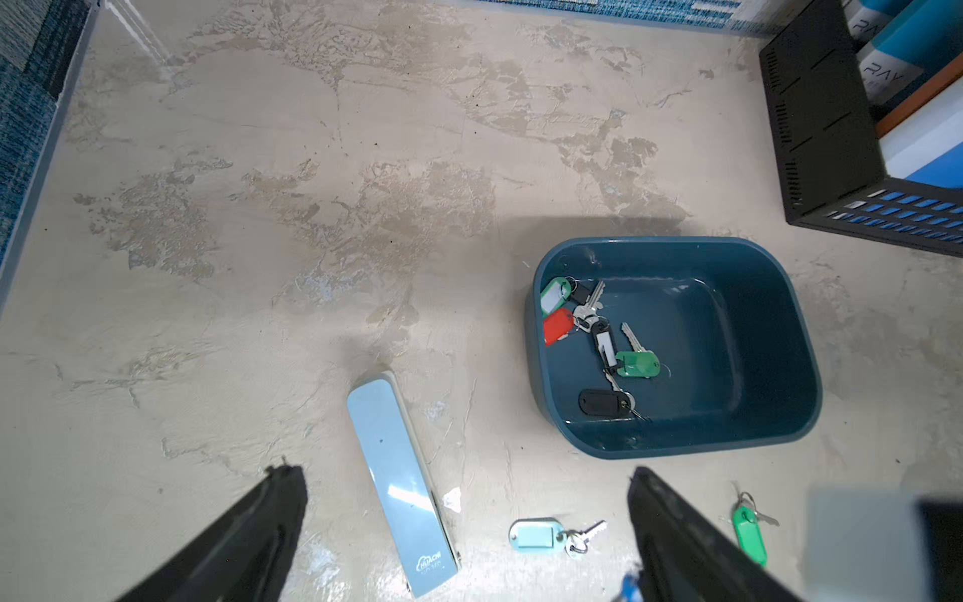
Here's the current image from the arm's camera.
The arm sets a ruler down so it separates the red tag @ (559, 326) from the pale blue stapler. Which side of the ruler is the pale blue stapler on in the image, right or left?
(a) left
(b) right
(a)
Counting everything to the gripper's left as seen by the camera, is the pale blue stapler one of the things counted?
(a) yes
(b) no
(a)
